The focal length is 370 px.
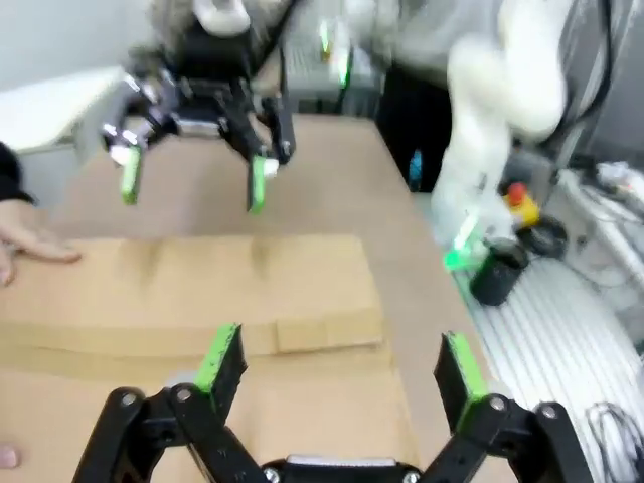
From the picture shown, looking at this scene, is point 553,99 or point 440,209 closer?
point 553,99

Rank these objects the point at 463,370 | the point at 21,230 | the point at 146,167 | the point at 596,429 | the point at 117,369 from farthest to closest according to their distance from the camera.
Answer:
the point at 146,167 → the point at 596,429 → the point at 21,230 → the point at 117,369 → the point at 463,370

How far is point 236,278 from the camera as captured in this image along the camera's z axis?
284 mm

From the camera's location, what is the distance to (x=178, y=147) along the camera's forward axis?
0.64 meters

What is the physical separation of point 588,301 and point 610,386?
0.21 meters

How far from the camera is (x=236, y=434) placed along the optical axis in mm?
196

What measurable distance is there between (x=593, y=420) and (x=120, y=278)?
26.50 inches

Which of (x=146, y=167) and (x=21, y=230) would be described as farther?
(x=146, y=167)

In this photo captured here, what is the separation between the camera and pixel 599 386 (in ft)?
1.57

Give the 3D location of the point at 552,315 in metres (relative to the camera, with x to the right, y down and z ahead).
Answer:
(0.449, 0.133, 0.605)

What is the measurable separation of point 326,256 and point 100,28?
256.7 cm

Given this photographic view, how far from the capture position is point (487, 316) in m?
0.60

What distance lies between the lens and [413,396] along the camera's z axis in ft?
1.08

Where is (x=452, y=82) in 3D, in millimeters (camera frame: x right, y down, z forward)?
(223, -282, 555)

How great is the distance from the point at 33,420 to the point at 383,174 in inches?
23.11

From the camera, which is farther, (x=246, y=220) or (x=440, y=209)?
(x=440, y=209)

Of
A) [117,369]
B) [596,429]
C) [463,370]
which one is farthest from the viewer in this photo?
[596,429]

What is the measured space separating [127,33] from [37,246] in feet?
9.09

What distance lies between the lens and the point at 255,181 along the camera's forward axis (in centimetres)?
25.7

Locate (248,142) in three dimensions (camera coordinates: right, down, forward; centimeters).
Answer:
(-5.6, -7.9, 26.5)

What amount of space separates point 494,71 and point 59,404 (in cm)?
64.6

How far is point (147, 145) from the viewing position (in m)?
0.25

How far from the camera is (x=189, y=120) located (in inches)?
10.05
